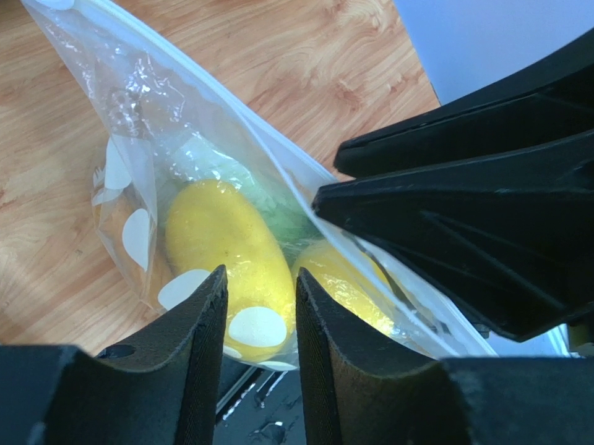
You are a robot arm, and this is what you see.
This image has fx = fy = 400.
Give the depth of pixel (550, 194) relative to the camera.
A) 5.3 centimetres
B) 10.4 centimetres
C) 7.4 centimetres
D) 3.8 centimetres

B) 10.4 centimetres

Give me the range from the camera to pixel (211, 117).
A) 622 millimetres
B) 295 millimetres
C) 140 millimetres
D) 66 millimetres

C) 140 millimetres

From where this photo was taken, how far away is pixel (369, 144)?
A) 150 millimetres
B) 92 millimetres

A) 150 millimetres

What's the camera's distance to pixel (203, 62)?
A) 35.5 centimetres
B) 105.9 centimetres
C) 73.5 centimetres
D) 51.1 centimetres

A) 35.5 centimetres

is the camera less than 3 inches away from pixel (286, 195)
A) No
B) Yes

A) No

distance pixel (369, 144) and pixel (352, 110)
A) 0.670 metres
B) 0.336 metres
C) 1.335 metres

B) 0.336 metres

